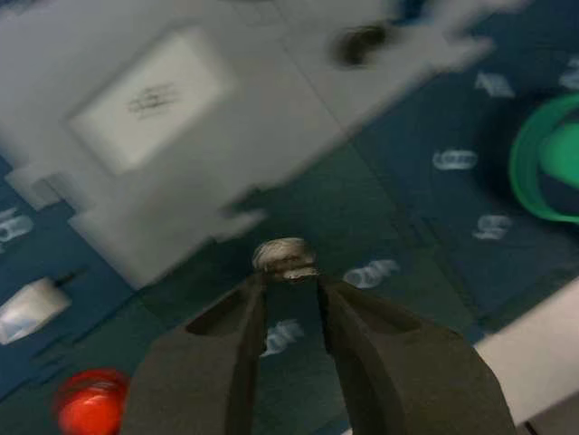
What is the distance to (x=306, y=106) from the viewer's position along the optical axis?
0.444 ft

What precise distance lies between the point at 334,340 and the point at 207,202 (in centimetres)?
6.4

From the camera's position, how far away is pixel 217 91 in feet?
0.429

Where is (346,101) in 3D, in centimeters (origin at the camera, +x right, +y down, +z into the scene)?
(2.0, -4.0, 13.7)

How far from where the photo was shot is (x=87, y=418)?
0.146 m

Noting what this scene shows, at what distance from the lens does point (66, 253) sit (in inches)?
5.43

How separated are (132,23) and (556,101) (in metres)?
0.135

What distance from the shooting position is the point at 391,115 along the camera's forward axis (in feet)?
0.458

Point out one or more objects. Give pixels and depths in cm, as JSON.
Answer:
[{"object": "small silver top switch", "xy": [282, 257], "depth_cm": 14.8}]

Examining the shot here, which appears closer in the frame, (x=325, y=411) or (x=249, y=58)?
(x=249, y=58)

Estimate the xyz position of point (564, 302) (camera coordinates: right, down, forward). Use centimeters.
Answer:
(18.5, 5.7, 27.3)

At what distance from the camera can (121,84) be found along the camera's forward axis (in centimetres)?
12.6

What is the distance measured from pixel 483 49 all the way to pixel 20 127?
15.9 centimetres

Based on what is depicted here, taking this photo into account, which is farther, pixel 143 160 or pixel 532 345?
pixel 532 345

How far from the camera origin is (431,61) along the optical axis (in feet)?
0.448

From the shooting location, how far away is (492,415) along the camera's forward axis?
7.1 cm

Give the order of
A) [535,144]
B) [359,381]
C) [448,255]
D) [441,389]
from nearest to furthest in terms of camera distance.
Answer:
[441,389], [359,381], [535,144], [448,255]

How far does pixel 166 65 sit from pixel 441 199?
109 mm
